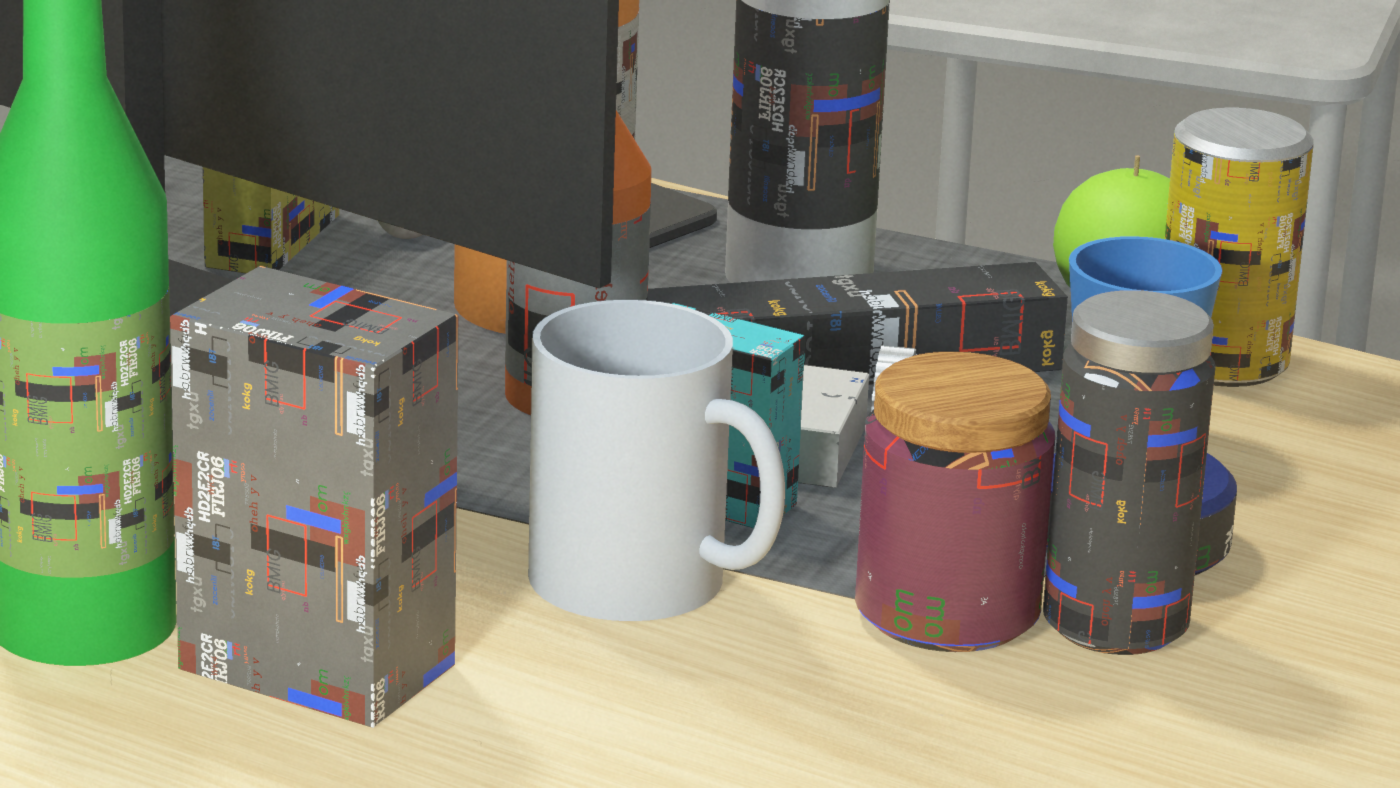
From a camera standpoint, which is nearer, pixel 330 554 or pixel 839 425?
pixel 330 554

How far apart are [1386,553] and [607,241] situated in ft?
1.216

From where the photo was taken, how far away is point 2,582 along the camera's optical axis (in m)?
1.518

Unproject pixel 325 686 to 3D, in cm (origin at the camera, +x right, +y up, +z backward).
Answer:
(-14.8, -11.5, -148.5)

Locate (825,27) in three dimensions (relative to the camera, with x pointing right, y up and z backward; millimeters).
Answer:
(61, 179, -1835)

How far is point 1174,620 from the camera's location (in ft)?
5.107

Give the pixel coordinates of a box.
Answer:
[315,492]

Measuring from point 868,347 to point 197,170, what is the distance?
437mm

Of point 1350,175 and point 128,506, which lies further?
point 1350,175

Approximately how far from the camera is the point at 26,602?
151.2cm

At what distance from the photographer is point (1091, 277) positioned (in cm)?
170.9

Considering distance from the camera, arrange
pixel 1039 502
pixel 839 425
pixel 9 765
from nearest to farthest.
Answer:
1. pixel 9 765
2. pixel 1039 502
3. pixel 839 425

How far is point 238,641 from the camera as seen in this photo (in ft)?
4.916

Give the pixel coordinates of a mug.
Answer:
(638, 461)

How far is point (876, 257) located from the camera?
6.412 ft

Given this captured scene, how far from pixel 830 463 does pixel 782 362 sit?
8.0 centimetres

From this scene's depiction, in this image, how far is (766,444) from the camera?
5.037 feet

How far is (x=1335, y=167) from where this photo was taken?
2.976 m

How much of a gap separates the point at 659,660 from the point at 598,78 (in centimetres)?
24.5
